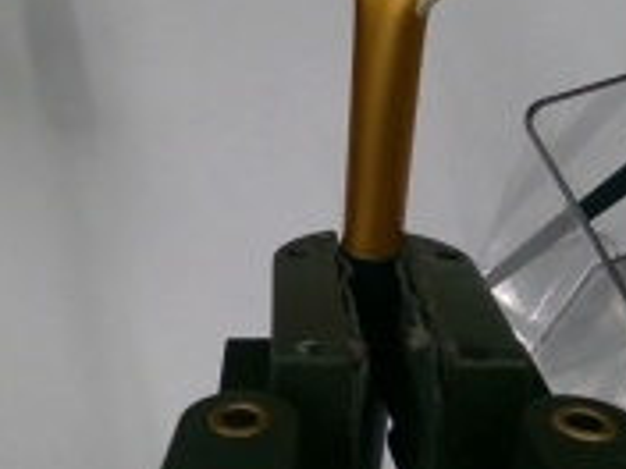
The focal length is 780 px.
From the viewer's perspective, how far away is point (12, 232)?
295 millimetres

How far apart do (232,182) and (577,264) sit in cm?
15.2

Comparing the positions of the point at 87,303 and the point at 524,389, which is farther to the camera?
the point at 87,303

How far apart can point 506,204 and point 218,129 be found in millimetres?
136

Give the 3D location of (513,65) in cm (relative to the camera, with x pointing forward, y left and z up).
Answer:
(32.6, -8.4, 7.1)

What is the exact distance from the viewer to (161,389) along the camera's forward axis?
0.873 ft

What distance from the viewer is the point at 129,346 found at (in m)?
0.273

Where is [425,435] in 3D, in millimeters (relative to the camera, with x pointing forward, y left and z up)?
(77, -11, -20)

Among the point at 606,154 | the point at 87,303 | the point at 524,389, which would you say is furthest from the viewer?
the point at 87,303

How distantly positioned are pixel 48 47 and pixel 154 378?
162mm

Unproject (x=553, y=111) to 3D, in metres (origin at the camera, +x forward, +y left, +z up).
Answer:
(0.197, -0.060, 0.031)

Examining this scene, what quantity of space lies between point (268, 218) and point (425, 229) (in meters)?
0.059

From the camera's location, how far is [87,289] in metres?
0.284

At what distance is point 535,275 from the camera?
217 mm

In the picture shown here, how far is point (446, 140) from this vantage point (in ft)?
1.019

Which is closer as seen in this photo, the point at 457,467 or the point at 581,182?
the point at 457,467

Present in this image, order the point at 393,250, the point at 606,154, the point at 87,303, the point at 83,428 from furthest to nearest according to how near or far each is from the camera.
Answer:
the point at 87,303, the point at 83,428, the point at 606,154, the point at 393,250

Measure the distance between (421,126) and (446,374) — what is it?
24.9 cm

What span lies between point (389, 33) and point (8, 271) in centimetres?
24.0

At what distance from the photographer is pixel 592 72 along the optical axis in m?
0.324

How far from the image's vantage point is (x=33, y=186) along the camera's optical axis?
305 mm

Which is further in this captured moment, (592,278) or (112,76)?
(112,76)

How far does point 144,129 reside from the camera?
1.038 ft
